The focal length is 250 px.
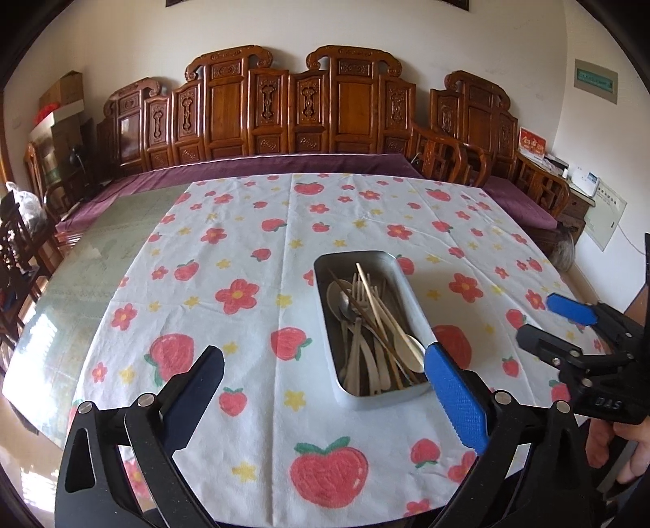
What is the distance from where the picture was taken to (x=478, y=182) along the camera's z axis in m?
0.826

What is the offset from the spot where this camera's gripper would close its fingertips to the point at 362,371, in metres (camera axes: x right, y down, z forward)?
(0.043, 0.071, 0.134)

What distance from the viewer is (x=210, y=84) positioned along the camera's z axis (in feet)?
3.199

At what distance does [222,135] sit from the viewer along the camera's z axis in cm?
115.0

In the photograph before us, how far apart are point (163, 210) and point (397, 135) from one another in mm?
1215

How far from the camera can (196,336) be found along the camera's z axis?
1.013 ft

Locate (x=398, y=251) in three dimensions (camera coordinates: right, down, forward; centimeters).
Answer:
(13.9, -4.7, 45.6)

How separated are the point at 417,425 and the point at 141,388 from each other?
1.147ft

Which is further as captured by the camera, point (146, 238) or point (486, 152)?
point (486, 152)

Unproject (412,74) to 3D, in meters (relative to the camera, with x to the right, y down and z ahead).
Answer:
(0.504, -1.161, 1.023)

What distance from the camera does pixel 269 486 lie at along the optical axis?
182 millimetres

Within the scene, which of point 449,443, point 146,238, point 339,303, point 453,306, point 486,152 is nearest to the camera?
point 449,443

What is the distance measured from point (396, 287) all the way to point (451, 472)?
0.884 ft

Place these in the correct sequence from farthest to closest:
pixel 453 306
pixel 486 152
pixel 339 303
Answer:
pixel 486 152 → pixel 453 306 → pixel 339 303

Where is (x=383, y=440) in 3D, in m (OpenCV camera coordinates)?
(0.064, 0.177, 0.224)

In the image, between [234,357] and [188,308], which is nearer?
[234,357]

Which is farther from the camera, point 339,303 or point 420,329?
point 339,303

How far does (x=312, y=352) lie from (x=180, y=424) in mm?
244

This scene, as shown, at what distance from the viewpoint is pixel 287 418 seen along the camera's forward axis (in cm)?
24.1

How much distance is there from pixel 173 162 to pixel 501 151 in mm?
2081

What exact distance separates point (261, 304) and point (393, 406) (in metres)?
0.229

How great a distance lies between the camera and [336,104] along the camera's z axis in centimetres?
110.6

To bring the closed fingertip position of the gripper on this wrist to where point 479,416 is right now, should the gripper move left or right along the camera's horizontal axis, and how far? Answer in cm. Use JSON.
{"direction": "right", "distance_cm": 5.2}

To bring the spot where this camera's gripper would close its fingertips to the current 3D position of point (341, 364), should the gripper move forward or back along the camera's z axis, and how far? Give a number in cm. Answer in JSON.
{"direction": "forward", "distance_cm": 15.4}

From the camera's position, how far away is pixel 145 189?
0.947 metres

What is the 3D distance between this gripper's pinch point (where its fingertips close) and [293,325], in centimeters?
20.9

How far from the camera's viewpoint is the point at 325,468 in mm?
201
